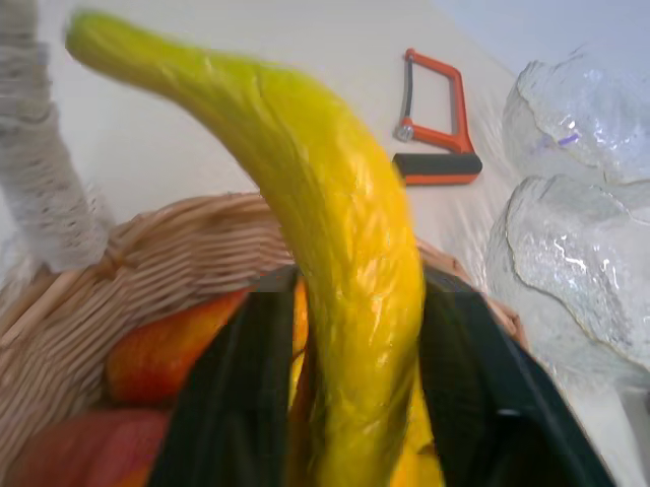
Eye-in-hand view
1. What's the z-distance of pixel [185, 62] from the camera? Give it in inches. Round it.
Somewhere near 3 in.
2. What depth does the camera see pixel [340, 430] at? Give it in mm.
76 mm.
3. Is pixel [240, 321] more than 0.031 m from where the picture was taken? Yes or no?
yes
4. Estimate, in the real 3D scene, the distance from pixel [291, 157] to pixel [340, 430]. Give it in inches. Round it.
About 2 in.
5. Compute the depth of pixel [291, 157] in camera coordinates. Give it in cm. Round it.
It's 8 cm away.
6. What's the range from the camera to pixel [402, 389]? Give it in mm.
It's roughly 78 mm from the lens.
